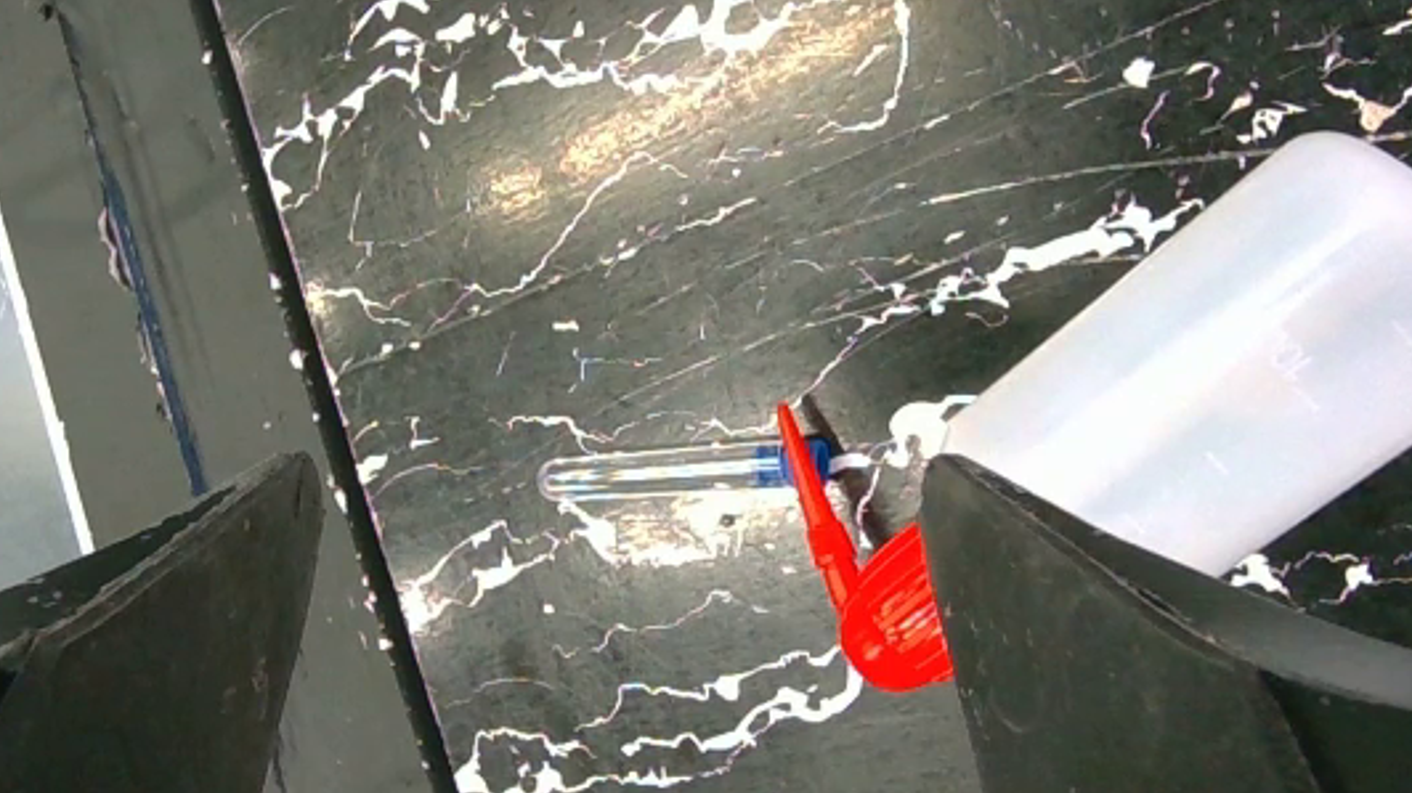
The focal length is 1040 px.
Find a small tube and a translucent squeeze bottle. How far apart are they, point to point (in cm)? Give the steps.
Small tube: pixel (659, 470), depth ≈ 30.1 cm
Translucent squeeze bottle: pixel (1203, 385), depth ≈ 20.2 cm
Gap in the image plane ≈ 10.7 cm
Depth gap = 30.1 - 20.2 = 9.9 cm
Straight-line distance = sqrt(gap in the image plane^2 + depth gap^2) = sqrt(10.7^2 + 9.9^2) = 14.6 cm
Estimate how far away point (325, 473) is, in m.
0.348
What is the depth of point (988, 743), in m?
0.122
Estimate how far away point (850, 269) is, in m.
0.276
